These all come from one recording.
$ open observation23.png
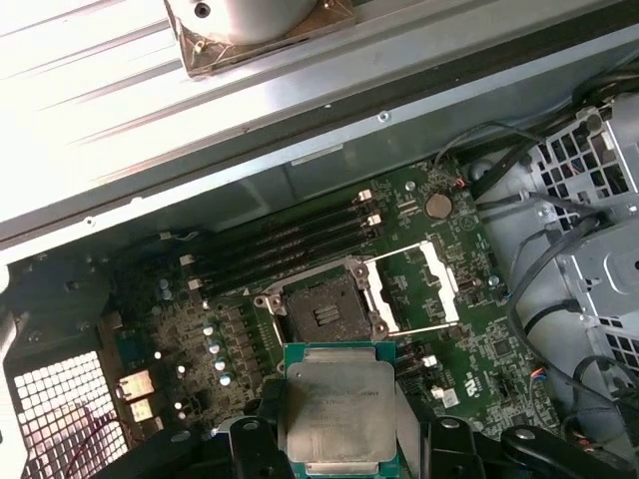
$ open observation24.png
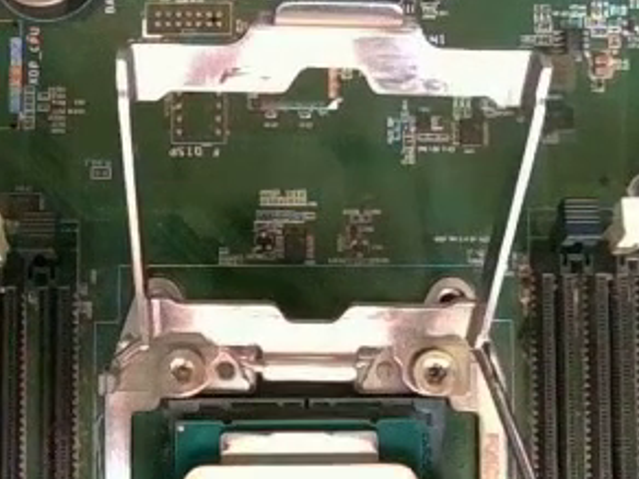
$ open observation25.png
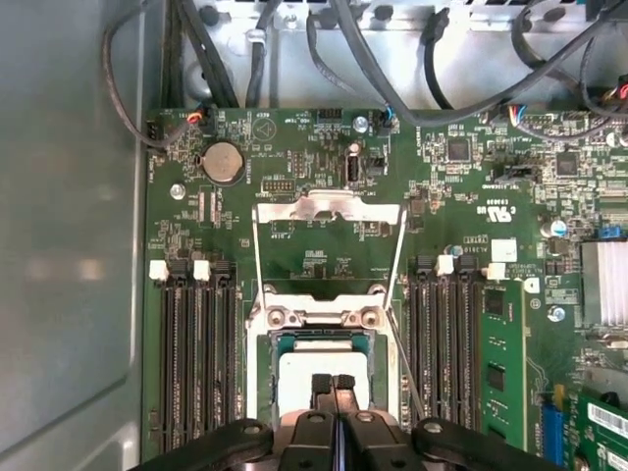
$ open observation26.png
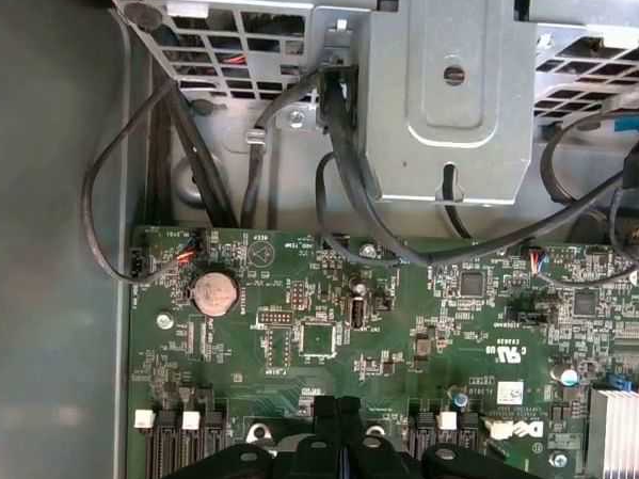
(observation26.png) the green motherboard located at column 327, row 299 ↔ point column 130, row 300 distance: 92 mm
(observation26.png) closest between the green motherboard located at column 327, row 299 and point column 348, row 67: point column 348, row 67
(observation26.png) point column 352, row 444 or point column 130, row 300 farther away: point column 130, row 300
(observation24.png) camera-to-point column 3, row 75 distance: 164 mm
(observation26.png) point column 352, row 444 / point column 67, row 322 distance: 107 mm
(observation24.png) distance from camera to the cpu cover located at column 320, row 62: 121 mm
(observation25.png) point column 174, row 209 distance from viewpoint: 200 mm
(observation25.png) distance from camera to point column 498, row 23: 224 mm
